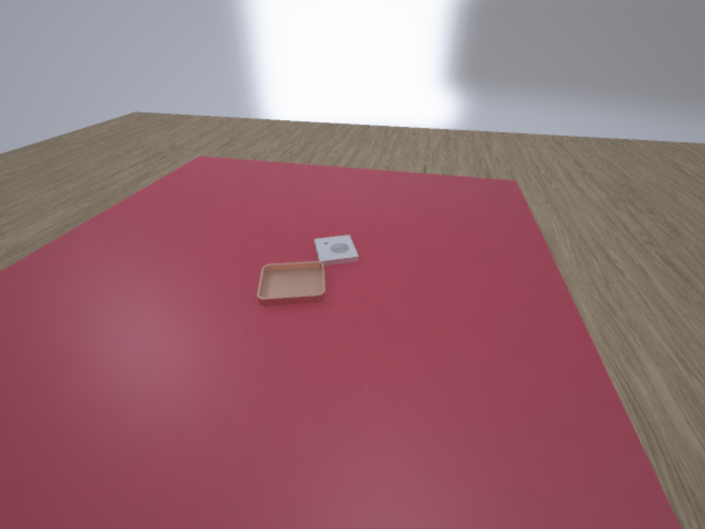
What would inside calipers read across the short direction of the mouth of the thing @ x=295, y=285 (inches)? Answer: 3
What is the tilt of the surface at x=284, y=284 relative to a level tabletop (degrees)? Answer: 0
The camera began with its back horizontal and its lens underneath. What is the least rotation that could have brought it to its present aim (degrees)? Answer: 53
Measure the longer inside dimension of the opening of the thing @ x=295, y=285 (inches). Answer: 3
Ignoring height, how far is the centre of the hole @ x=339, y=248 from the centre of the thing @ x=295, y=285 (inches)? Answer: 4
